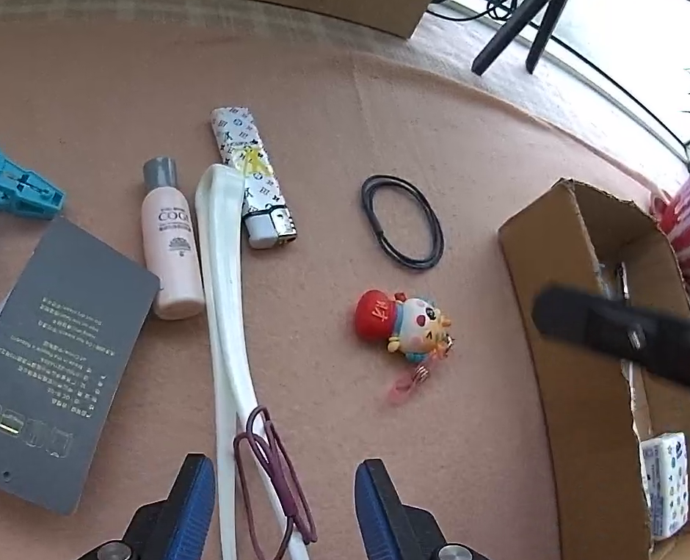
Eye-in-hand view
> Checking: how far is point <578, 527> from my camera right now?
20.6 centimeters.
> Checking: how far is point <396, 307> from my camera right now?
20.8 centimeters.
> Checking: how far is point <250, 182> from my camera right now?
20.5 centimeters.
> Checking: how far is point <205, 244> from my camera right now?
17.5 centimeters.
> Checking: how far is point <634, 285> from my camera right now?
33.7 centimeters.
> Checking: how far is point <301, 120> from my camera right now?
25.3 centimeters.
